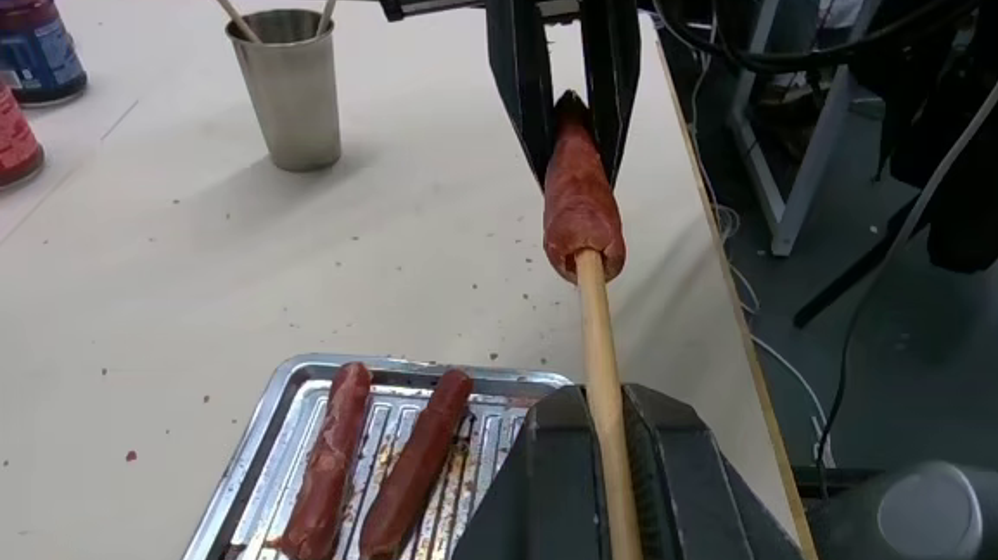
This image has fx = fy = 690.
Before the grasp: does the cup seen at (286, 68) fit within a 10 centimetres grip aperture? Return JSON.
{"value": true}

